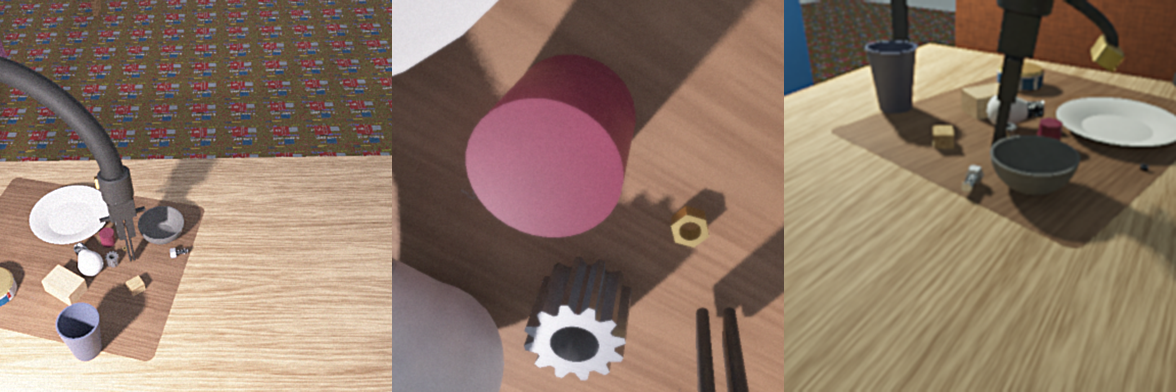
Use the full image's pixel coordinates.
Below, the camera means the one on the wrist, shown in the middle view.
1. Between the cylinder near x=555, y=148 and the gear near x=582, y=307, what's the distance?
5.5 centimetres
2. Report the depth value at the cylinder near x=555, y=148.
9.9 centimetres
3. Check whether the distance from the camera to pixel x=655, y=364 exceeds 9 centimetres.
yes
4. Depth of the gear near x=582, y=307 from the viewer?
13.7 centimetres
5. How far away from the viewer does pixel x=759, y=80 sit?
11.6 centimetres
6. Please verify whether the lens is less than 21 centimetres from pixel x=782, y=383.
yes
